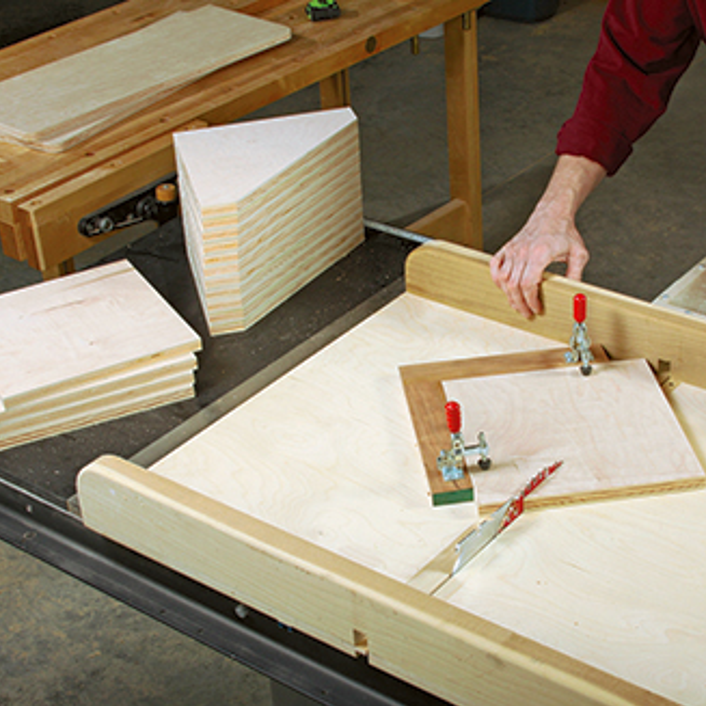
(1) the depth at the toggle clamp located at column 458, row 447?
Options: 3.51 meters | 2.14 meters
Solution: 2.14 meters
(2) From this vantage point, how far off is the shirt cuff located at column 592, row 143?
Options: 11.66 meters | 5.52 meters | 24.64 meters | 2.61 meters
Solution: 2.61 meters
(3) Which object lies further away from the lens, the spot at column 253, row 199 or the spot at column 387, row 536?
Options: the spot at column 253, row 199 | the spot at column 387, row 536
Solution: the spot at column 253, row 199
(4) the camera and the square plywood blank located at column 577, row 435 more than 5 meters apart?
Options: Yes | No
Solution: No
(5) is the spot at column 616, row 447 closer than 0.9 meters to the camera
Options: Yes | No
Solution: No
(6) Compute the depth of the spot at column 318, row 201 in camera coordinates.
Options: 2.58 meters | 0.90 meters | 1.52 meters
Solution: 2.58 meters
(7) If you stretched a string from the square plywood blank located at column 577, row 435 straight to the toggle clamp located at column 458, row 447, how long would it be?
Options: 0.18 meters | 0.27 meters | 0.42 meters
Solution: 0.18 meters
